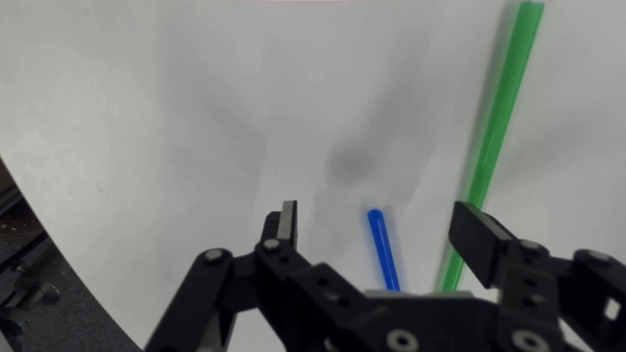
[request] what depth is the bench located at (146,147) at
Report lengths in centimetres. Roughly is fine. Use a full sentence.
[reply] The bench located at (146,147) is at a depth of 17 centimetres.
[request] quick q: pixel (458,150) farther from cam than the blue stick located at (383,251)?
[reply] Nope
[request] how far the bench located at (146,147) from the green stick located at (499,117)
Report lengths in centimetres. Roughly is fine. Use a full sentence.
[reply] The distance of the bench located at (146,147) from the green stick located at (499,117) is about 17 centimetres.
